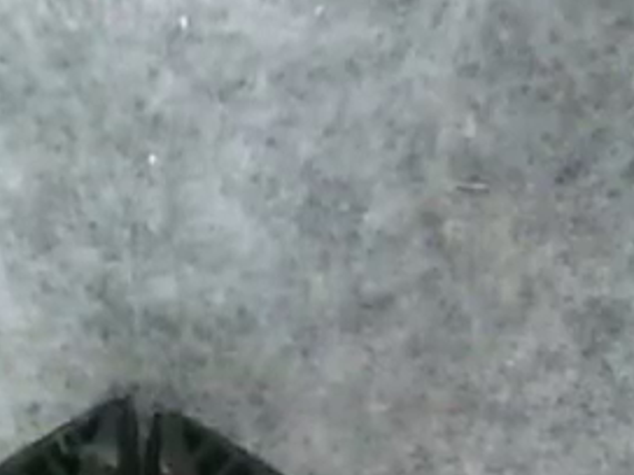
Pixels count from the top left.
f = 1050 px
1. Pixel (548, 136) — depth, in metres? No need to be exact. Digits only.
0.12
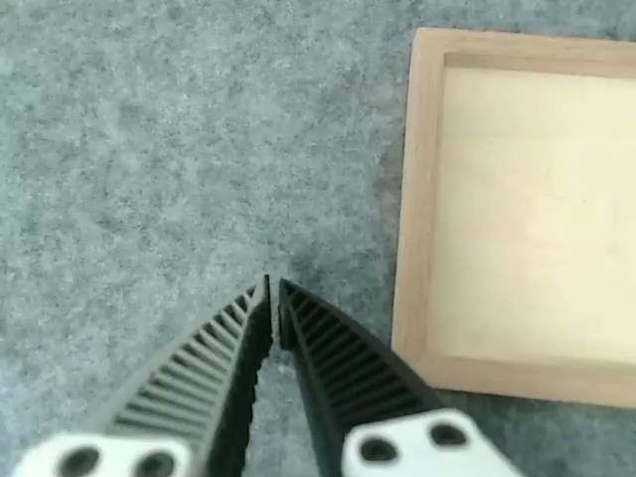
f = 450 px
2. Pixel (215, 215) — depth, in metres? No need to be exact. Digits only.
0.16
